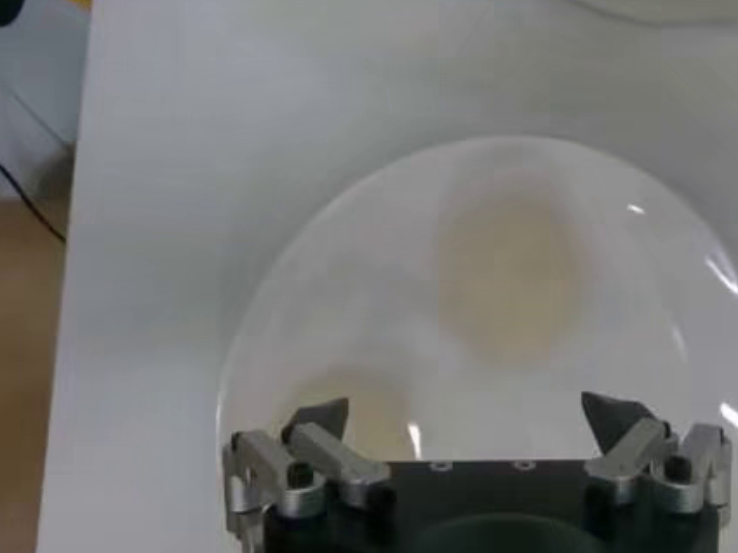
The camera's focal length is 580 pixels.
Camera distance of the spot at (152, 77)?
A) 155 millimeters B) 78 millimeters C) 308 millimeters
C) 308 millimeters
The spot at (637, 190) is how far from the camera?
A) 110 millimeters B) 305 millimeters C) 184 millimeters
B) 305 millimeters
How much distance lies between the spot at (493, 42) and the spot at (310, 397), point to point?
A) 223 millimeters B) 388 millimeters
A) 223 millimeters
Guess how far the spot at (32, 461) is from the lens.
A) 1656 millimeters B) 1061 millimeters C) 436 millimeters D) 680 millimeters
B) 1061 millimeters
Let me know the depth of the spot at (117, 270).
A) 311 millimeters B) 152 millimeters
A) 311 millimeters
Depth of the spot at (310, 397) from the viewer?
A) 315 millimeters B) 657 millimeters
A) 315 millimeters
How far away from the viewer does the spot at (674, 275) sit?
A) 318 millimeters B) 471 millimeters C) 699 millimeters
A) 318 millimeters
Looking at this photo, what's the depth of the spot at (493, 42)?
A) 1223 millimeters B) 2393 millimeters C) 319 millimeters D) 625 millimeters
C) 319 millimeters
